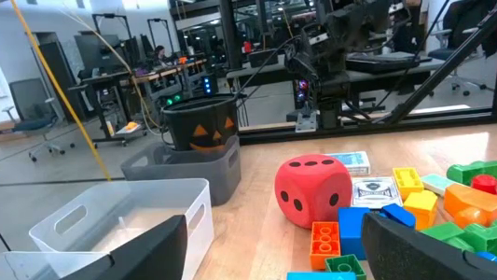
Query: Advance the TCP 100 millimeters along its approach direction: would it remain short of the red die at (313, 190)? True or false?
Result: True
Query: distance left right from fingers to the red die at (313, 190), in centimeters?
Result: 7.2 right
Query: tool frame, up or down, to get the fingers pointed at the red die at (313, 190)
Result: down
